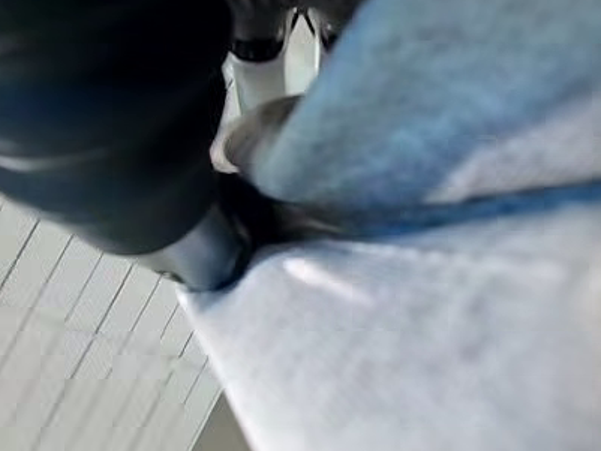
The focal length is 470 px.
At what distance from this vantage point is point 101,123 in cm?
6.4

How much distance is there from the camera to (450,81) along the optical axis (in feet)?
0.221

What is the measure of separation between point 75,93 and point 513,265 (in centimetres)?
6.3

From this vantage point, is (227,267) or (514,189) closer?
(514,189)

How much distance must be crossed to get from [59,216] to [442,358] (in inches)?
2.56

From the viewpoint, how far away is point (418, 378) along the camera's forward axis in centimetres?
7.0

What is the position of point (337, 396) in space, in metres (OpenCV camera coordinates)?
(0.006, 0.028, 0.078)

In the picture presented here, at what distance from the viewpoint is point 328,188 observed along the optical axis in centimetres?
9.3

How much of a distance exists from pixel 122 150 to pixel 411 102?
0.044m

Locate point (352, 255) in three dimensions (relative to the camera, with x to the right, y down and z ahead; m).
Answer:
(0.010, 0.006, 0.090)

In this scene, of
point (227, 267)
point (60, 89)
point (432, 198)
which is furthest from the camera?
point (227, 267)

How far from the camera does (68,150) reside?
0.216 ft

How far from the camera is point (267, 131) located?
0.100m

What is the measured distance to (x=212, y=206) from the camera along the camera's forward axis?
0.094 m

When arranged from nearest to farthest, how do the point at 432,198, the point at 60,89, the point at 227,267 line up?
the point at 60,89 → the point at 432,198 → the point at 227,267

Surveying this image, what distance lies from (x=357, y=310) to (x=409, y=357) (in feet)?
0.045

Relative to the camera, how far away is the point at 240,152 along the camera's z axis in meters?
0.107

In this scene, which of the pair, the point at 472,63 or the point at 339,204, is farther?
the point at 339,204

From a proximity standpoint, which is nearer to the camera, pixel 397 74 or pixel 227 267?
pixel 397 74

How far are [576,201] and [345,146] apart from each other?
0.119ft

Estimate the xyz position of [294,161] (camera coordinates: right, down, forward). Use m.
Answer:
(-0.001, -0.013, 0.092)

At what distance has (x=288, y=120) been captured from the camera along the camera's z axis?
0.308 ft
